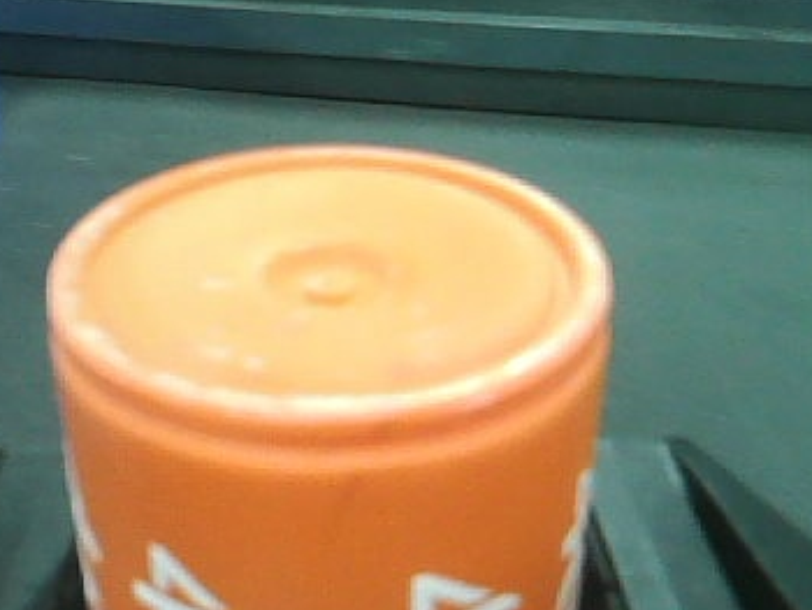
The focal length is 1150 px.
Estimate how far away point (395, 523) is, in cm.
8.0
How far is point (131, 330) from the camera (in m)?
0.086
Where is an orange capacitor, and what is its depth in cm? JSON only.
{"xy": [328, 455], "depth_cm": 7.8}
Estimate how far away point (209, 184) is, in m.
0.109
